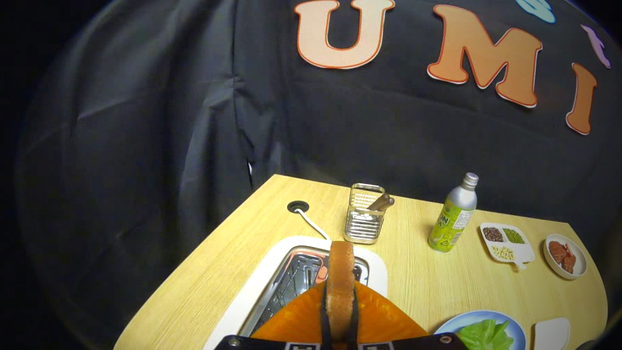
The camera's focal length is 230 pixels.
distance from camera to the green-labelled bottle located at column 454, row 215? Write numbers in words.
fourteen inches
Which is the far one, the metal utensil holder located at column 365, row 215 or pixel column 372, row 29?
pixel column 372, row 29
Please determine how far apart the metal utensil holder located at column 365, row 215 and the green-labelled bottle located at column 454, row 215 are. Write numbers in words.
seven inches
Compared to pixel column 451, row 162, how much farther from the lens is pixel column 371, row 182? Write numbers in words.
six inches
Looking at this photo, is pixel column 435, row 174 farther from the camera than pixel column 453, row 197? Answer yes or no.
yes
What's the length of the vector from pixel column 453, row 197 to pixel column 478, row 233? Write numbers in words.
nine inches
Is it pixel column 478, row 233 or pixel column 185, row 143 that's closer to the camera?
pixel column 478, row 233
